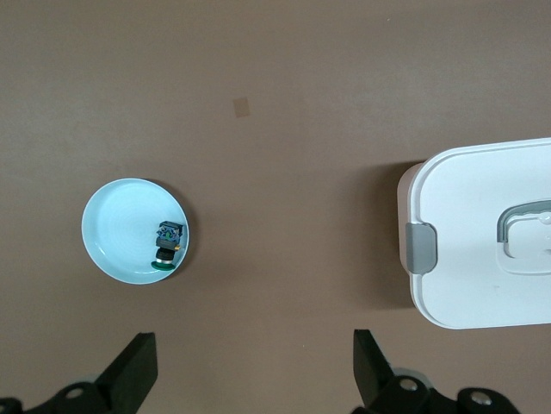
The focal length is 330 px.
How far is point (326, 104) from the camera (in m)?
0.536
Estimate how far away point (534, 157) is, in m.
0.393
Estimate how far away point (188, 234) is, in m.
0.561
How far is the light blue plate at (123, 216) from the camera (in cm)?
57.5
